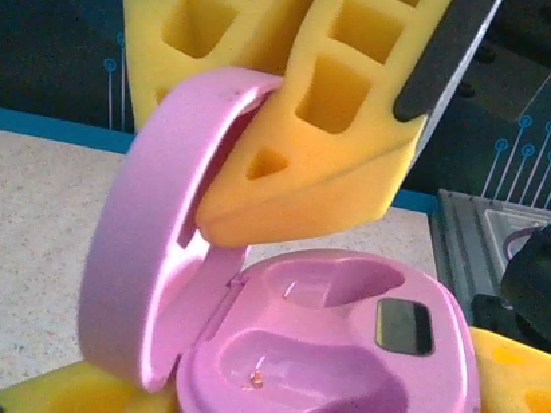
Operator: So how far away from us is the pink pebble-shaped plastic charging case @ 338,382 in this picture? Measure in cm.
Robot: 6.5cm
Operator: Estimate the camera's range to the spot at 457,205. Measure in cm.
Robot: 68.5cm
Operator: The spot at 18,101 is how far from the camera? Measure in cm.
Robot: 76.2cm
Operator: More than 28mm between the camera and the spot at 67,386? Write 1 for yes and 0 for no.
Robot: 1
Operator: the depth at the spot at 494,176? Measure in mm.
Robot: 689mm
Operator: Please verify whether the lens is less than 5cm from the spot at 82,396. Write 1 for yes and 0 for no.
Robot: 0
